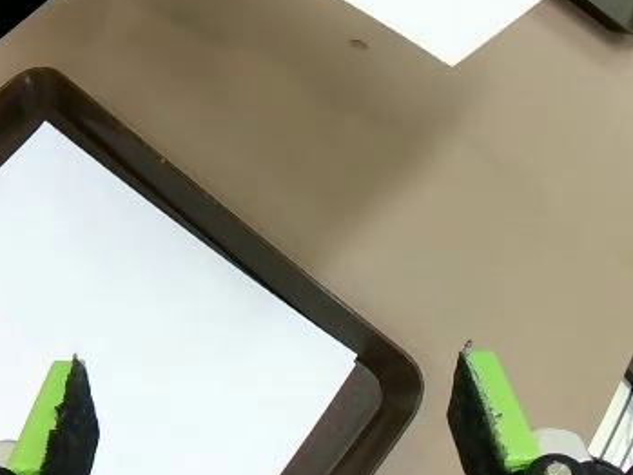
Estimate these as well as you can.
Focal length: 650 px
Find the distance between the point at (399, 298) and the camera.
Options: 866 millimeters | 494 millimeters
494 millimeters
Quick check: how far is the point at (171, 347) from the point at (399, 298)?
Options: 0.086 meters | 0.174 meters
0.174 meters
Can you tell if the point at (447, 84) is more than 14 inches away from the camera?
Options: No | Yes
Yes
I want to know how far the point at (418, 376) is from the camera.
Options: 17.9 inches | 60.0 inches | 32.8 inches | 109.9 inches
17.9 inches
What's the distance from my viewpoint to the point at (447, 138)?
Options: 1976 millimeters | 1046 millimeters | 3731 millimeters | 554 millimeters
554 millimeters
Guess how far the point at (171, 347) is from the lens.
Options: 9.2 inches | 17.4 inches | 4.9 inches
17.4 inches
